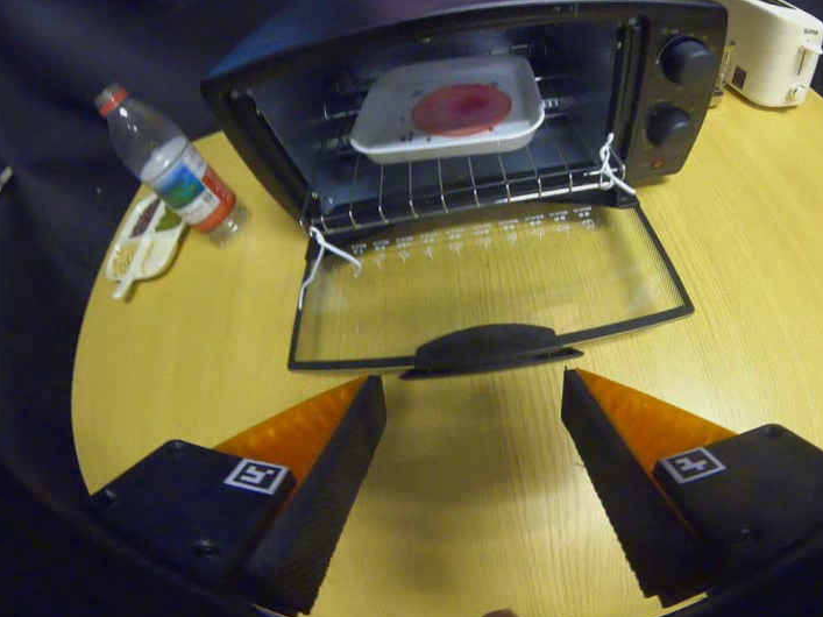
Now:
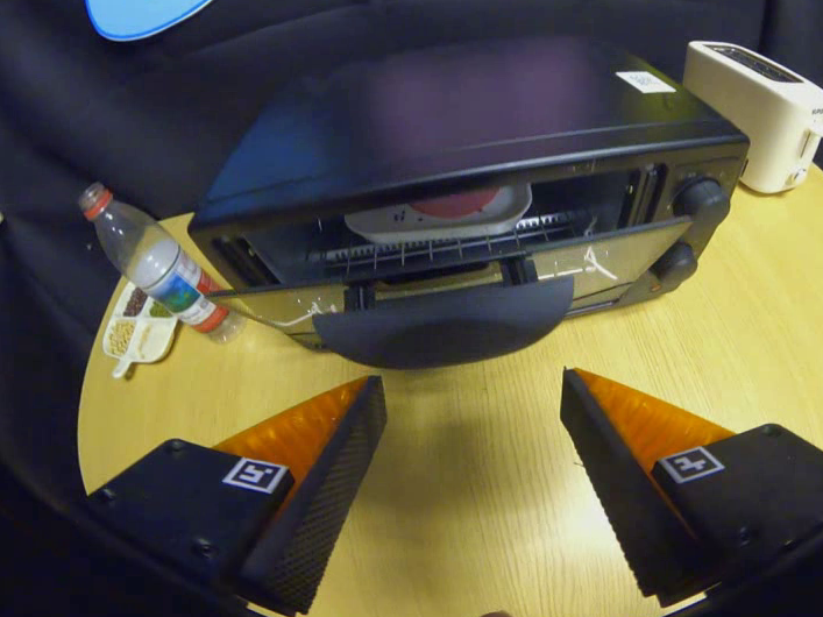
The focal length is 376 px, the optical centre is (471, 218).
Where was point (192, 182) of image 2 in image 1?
[200, 117]
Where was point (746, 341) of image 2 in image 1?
[746, 254]
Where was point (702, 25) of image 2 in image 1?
out of view
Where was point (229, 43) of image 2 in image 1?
out of view
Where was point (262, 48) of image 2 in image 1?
out of view
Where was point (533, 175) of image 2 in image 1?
moved
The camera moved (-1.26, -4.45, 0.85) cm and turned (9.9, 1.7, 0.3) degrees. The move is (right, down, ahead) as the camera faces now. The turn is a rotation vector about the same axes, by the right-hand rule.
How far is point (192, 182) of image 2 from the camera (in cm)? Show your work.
In image 1: (200, 117)
Lens distortion: too large to triangulate
Depth by eye ≈ 55.7 cm
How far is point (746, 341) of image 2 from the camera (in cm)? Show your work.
In image 1: (746, 254)
Lens distortion: too large to triangulate
Depth by eye ≈ 23.6 cm
